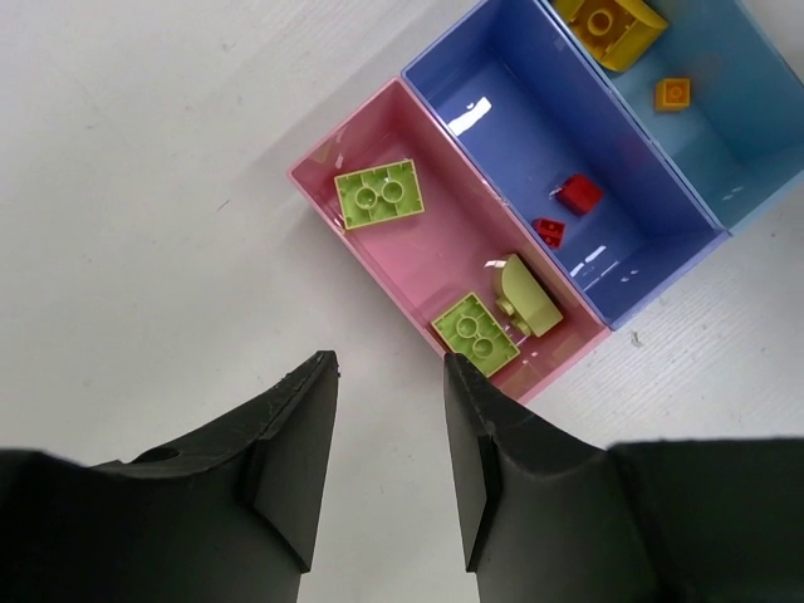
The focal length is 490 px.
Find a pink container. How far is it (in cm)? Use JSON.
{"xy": [429, 258], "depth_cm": 31.2}
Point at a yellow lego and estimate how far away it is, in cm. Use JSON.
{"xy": [673, 91], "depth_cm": 29.6}
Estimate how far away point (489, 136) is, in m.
0.305
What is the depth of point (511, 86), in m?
0.302
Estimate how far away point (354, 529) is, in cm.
32.9
